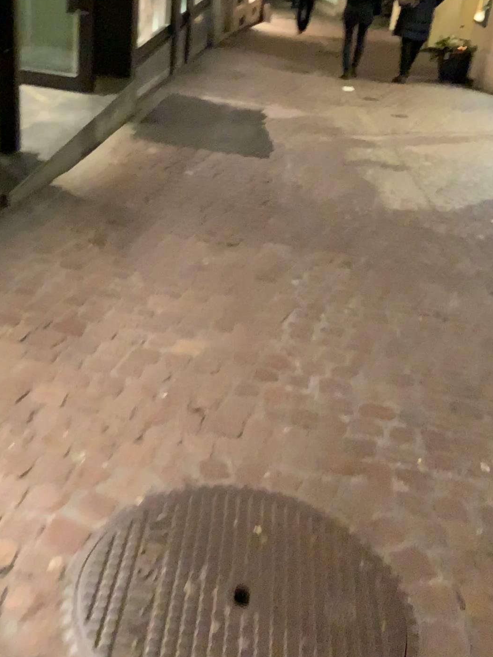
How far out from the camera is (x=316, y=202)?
14.6ft

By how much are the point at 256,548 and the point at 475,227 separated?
3202 mm

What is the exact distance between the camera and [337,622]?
1.60m

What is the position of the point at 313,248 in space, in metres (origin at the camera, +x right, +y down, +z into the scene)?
(0.33, -0.40, 3.72)

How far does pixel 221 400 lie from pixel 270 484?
41cm

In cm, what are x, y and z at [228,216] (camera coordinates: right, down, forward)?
(-9, -59, 395)

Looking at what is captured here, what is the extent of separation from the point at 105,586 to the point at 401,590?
65 cm

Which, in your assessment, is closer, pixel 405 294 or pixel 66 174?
pixel 405 294

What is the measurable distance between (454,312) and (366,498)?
1.48 m

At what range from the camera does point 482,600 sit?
67.5 inches

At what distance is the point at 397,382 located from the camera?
2.59 meters

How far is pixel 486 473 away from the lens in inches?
85.4

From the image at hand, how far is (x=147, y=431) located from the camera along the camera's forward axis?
2.11 m

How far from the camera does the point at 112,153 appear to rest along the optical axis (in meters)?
4.69

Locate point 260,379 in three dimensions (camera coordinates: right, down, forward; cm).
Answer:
(4, 16, 247)

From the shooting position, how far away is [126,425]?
2.13 m

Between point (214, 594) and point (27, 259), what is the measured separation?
1849mm

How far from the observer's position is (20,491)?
5.92ft

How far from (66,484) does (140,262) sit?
1.50 meters
